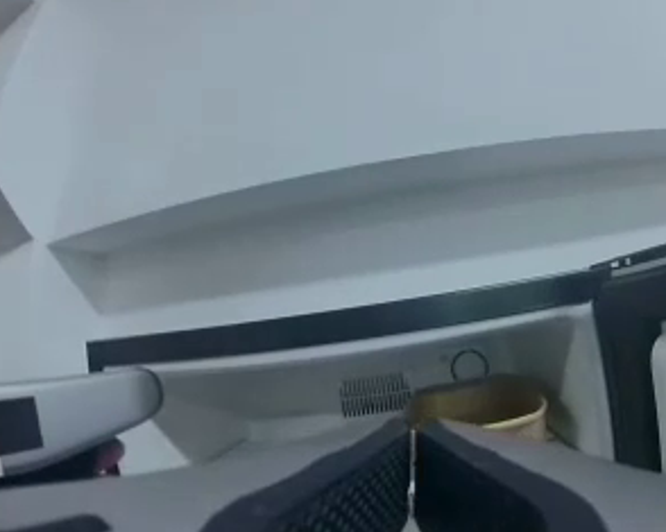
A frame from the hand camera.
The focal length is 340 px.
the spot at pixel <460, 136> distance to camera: 51.1 cm
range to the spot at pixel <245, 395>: 43.2 cm
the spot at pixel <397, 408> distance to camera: 39.3 cm
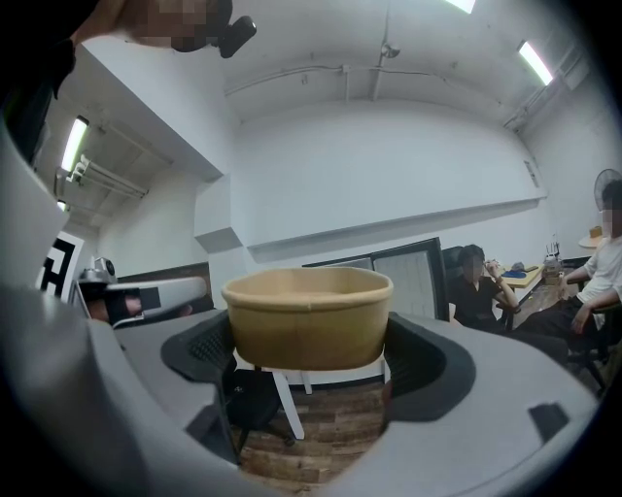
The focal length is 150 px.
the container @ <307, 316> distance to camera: 5.5 cm
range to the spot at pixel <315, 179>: 122.2 cm
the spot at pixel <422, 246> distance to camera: 44.4 cm
